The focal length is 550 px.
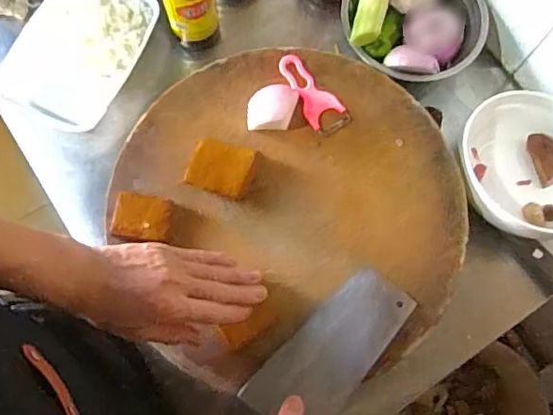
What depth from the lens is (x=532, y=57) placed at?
0.678 metres

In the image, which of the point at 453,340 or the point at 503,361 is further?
the point at 503,361

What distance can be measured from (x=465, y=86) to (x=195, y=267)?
453 mm

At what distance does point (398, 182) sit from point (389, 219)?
0.146ft

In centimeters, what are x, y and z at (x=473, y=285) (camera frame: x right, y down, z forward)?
(25.2, 10.0, 69.0)

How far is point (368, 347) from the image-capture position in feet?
1.801

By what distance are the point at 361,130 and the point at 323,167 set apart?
6.3 centimetres

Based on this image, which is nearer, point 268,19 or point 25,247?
point 25,247

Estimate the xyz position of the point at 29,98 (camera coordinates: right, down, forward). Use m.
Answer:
(-0.326, -0.145, 0.735)

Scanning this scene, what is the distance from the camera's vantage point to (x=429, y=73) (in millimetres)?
670

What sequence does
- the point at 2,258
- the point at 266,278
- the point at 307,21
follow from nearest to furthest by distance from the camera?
the point at 2,258, the point at 266,278, the point at 307,21

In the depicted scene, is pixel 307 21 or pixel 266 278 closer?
pixel 266 278

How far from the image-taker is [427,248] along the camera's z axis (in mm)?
584

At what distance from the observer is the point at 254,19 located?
2.572ft

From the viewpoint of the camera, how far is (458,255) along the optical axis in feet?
1.904

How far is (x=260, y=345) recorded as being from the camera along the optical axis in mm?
560

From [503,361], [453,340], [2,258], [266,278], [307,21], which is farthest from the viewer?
[503,361]

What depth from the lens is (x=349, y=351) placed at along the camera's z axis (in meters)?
0.548

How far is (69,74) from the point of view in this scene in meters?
0.729

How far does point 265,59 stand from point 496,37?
31.9cm

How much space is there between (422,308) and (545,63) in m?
0.355

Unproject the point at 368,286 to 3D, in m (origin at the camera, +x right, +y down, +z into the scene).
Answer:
(0.097, 0.084, 0.574)
